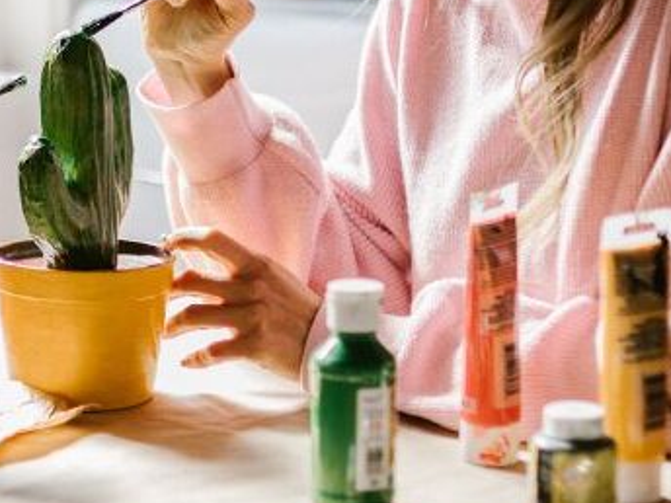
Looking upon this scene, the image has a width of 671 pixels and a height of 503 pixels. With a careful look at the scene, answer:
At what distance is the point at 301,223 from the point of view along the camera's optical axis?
4.98 ft

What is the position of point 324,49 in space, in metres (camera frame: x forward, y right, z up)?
(2.60, -0.01, 0.25)

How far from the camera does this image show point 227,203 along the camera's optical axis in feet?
4.95

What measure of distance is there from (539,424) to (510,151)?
26 cm

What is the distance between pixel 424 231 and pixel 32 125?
1.48 metres

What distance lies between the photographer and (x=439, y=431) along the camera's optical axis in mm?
1284

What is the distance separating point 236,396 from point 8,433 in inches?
7.2

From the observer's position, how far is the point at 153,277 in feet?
4.35

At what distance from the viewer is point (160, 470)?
47.1 inches

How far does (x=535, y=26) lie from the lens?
146 centimetres

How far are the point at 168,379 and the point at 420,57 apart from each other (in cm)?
32

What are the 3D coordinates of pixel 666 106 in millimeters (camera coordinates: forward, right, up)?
(1308, 201, 89)

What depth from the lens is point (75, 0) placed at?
2.93 meters

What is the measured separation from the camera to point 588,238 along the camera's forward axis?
1.34 m

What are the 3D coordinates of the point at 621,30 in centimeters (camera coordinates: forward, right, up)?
(134, 18, 14)

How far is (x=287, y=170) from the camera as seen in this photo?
1.52 meters
